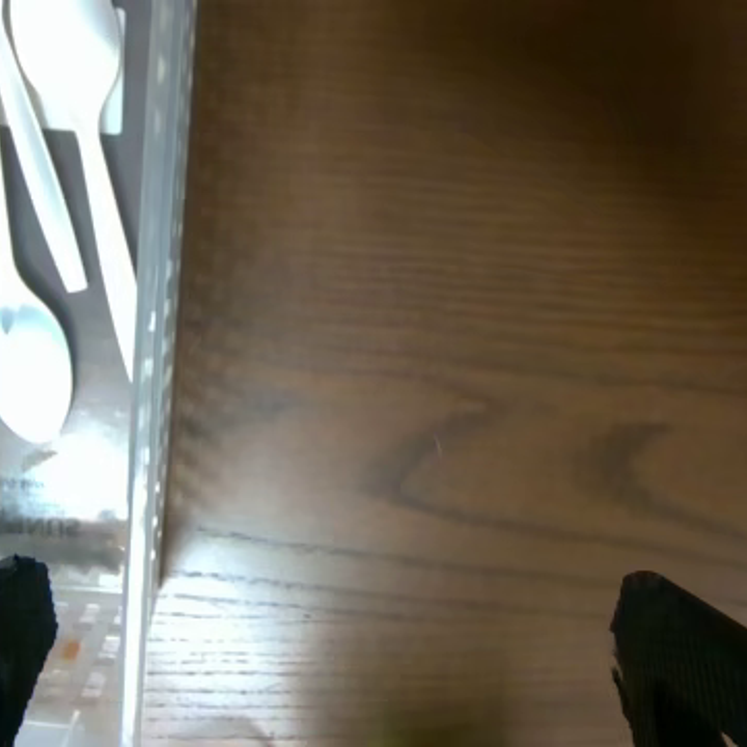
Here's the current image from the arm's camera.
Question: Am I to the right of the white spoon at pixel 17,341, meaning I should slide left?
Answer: yep

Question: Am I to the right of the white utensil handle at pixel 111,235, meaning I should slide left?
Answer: yep

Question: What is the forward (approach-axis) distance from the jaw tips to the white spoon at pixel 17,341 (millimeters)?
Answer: 170

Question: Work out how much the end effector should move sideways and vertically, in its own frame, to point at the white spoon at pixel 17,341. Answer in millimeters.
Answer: 122 left and 27 down

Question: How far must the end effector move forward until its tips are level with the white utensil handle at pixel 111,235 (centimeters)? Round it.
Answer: 18

